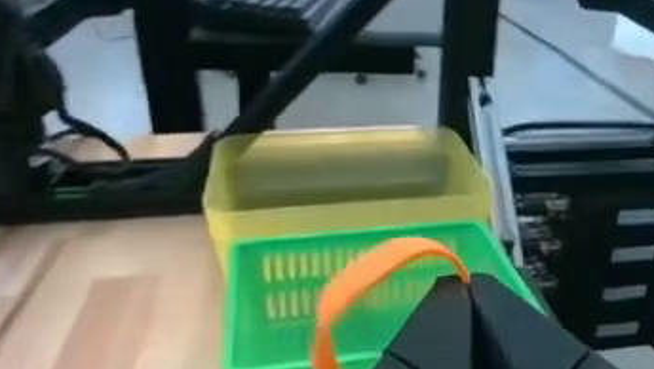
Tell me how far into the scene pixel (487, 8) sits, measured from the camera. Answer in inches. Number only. 17.5
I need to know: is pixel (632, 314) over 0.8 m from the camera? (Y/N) N.
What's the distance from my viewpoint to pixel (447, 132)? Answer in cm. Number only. 48.5
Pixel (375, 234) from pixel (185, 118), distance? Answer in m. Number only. 0.586
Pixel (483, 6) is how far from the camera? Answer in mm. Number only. 445
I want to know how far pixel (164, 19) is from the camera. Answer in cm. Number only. 83.1
